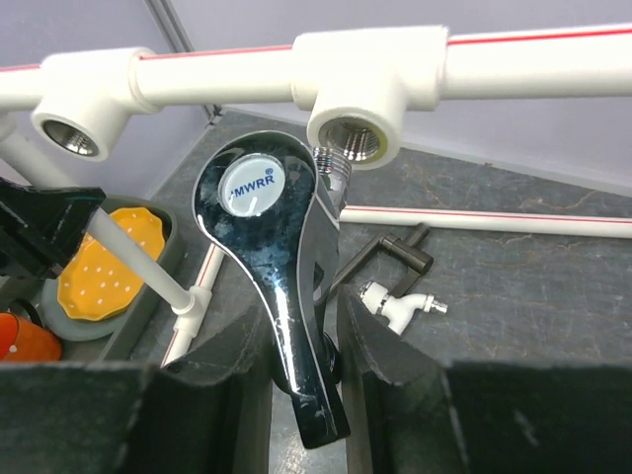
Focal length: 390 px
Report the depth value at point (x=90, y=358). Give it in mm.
551 mm
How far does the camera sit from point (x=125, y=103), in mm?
201 mm
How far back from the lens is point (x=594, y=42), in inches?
5.3 in
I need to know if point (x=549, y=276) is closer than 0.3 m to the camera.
no
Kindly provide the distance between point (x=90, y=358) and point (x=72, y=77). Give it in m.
0.481 m
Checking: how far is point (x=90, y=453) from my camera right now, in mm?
30 mm
